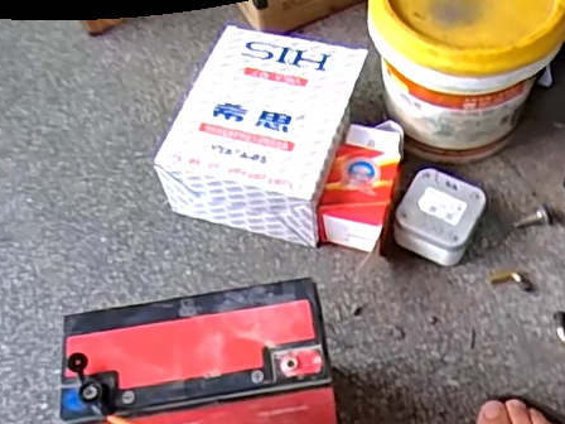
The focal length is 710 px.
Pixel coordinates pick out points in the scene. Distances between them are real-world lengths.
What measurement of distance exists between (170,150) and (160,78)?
0.671 feet

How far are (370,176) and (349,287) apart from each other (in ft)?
0.350

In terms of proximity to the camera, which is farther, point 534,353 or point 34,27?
point 34,27

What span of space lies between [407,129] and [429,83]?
9.4cm

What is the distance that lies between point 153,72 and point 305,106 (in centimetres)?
24.9

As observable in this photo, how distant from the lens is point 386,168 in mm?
662

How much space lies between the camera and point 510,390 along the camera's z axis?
1.988 ft

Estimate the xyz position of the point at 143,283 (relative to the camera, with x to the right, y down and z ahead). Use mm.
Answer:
(-136, 69, 688)

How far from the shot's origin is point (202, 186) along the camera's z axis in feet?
2.160

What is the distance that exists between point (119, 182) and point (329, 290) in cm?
25.9

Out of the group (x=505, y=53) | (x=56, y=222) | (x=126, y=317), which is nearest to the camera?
(x=126, y=317)

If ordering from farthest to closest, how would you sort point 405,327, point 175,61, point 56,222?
1. point 175,61
2. point 56,222
3. point 405,327

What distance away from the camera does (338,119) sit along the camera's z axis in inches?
26.04

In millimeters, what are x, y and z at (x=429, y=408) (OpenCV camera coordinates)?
(126, 168, 604)

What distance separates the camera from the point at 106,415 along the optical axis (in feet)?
1.470

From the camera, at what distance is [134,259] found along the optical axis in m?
0.705

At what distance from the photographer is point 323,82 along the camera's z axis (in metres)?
0.684

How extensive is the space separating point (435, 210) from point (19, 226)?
0.426 metres

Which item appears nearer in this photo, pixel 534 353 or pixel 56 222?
pixel 534 353

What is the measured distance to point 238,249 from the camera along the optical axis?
2.298 ft

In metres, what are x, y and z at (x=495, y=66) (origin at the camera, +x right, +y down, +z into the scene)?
(0.177, -0.121, 0.585)

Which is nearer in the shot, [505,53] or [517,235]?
[505,53]

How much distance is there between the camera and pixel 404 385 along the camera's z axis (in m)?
0.616
